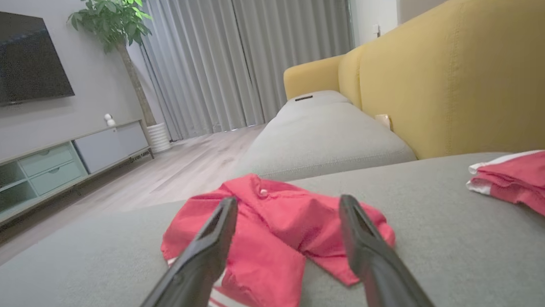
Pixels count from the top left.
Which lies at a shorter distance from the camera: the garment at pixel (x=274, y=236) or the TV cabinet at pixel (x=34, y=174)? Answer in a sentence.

Between the garment at pixel (x=274, y=236) and the TV cabinet at pixel (x=34, y=174), the one more in the foreground is the garment.

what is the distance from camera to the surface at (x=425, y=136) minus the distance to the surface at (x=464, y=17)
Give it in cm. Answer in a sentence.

The extra depth of the surface at (x=425, y=136) over the surface at (x=464, y=17) is 13.6 cm.

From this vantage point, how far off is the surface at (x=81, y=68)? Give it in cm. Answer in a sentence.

In this image, the depth of the surface at (x=81, y=68) is roughly 297.2 cm.

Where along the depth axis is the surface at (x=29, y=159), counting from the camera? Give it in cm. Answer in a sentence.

In this image, the depth of the surface at (x=29, y=159) is roughly 189.8 cm.

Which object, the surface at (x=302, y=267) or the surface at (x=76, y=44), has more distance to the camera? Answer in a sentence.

Between the surface at (x=302, y=267) and the surface at (x=76, y=44), the greater distance from the camera belongs to the surface at (x=76, y=44).

